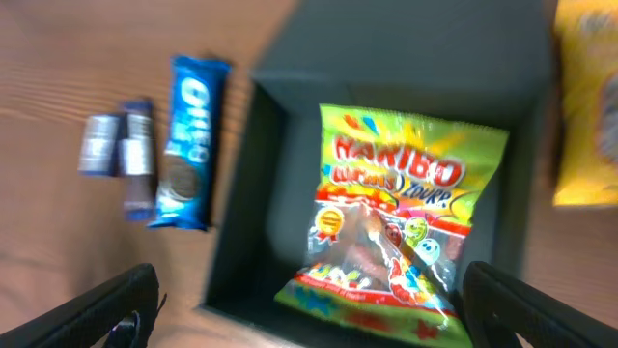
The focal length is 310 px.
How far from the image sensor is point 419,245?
23.7 centimetres

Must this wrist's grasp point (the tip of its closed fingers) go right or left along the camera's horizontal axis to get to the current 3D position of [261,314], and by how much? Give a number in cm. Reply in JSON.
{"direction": "left", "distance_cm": 3.3}

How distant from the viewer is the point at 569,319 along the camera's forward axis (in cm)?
6.1

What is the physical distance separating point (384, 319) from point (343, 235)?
6.9cm

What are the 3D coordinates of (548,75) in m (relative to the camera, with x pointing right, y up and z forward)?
(0.139, 0.055, 0.178)

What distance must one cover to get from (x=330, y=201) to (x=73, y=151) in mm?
370

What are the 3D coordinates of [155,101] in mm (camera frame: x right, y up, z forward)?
(-185, 87, 384)

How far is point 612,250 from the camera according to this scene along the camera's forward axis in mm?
214

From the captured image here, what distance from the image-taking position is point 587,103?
21.2 cm

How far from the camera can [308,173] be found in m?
0.30

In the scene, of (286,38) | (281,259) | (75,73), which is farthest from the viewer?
(75,73)

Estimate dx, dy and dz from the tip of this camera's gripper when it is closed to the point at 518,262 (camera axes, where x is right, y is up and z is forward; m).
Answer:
(0.120, -0.016, 0.080)

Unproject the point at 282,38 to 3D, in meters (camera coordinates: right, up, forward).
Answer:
(-0.020, 0.114, 0.266)

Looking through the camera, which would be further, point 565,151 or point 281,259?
point 281,259

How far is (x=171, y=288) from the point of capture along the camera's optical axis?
32.7 cm

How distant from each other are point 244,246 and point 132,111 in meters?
0.22

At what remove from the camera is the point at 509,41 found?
20.2 cm

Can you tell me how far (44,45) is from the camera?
0.49 meters

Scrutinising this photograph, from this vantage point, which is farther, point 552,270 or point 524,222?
point 552,270

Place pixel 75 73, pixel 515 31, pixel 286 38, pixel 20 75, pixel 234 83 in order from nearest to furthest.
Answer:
pixel 515 31 < pixel 286 38 < pixel 234 83 < pixel 75 73 < pixel 20 75

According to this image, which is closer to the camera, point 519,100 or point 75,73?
point 519,100

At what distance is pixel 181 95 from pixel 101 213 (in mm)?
187

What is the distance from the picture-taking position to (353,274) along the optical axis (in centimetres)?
24.3

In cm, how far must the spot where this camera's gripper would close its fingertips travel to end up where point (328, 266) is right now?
16.3

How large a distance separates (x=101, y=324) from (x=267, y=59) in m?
0.22

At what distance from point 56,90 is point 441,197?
53.7 cm

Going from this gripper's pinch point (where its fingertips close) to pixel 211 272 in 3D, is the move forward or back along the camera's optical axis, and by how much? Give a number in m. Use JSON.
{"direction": "forward", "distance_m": 0.137}
